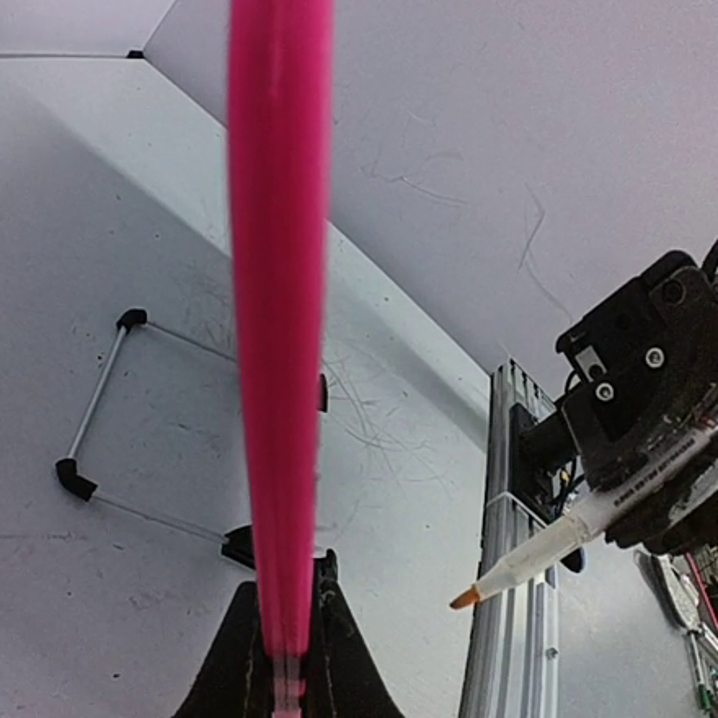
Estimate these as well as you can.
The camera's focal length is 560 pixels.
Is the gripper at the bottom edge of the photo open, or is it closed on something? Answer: It appears to be closed on a long pink object.
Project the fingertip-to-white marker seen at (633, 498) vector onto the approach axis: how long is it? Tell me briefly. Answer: About 0.7 in.
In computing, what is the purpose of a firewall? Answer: Filtering network traffic for security.
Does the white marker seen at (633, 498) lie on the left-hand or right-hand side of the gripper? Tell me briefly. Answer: Right, judging by the image.
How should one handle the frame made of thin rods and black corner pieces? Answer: Gently, without bending the rods.
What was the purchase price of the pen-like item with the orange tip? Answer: The price cannot be determined from the photo.
